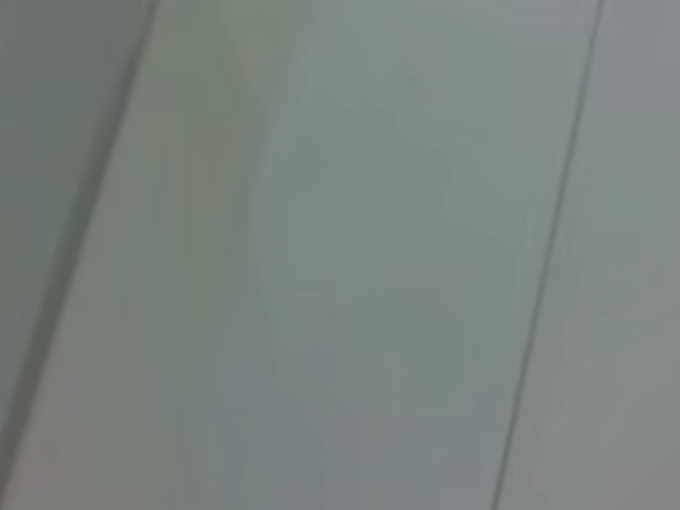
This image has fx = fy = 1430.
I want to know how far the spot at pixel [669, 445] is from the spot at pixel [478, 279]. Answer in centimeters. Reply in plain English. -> It comes to 19.5cm.
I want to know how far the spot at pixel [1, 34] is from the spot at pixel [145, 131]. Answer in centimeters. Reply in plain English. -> It comes to 19.6cm.
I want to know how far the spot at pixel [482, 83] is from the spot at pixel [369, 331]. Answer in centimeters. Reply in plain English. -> It comes to 17.7cm.
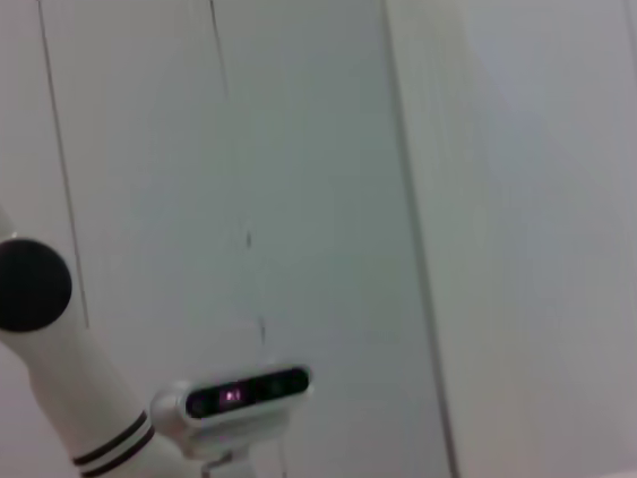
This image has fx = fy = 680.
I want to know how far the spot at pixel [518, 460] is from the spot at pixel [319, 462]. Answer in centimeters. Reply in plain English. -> It comes to 47.6cm.
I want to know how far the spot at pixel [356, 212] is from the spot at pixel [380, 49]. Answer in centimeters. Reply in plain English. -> It comes to 35.1cm.
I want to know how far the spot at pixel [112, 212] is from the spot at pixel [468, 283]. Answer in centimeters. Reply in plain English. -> It comes to 75.1cm.
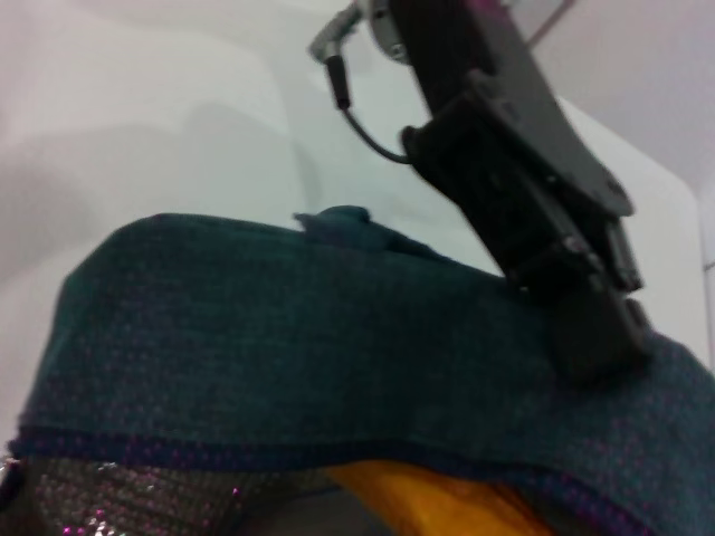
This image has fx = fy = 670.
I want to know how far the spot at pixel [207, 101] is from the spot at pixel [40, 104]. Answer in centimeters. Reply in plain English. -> It comes to 10.7cm.
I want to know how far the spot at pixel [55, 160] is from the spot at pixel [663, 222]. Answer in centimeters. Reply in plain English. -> It comes to 59.2cm.
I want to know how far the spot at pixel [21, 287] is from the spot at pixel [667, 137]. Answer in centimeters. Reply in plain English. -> It comes to 72.0cm.
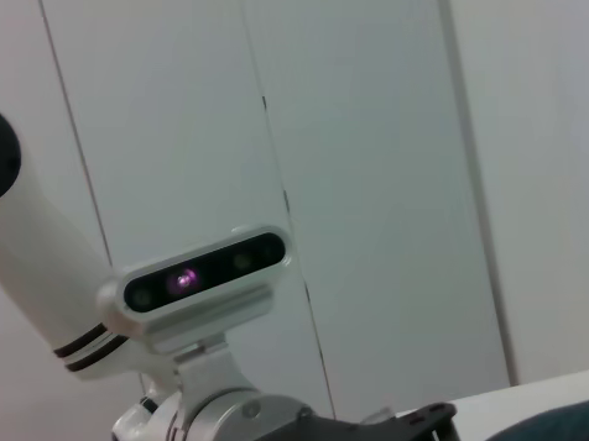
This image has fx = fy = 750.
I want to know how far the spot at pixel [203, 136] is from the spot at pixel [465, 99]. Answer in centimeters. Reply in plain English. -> It comes to 48.8cm.
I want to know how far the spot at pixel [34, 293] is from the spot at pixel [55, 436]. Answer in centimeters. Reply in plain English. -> It comes to 121.6cm.
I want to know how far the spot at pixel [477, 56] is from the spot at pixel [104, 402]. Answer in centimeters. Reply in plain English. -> It comes to 98.0cm.
